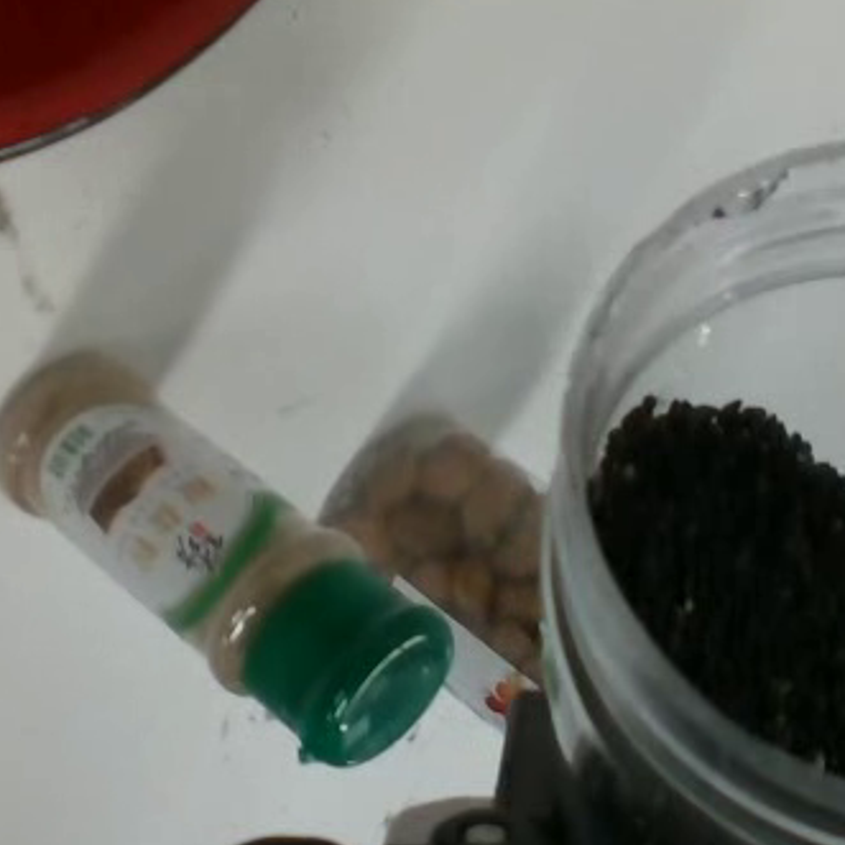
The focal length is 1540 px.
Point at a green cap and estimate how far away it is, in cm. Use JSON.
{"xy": [351, 659], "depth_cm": 28.4}
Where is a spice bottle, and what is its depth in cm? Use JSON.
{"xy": [299, 626], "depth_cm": 28.8}
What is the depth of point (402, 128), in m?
0.367
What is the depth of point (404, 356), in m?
0.420
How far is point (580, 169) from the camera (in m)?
0.436
